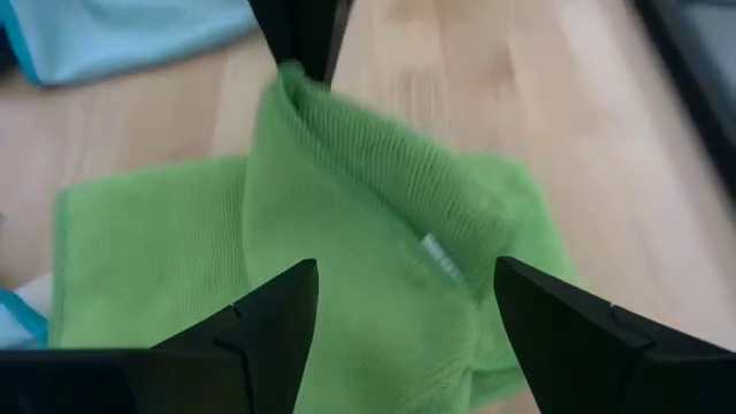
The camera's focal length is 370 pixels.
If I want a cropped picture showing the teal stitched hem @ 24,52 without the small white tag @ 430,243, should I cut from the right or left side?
right
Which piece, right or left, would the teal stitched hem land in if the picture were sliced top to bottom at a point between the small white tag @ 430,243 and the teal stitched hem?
left
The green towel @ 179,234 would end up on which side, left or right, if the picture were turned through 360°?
left
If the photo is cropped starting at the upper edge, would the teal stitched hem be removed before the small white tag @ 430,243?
yes
